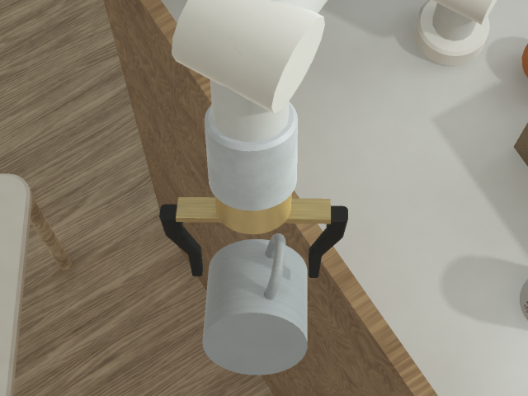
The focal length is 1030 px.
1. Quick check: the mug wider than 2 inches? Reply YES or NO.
YES.
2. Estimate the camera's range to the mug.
34.0 inches.
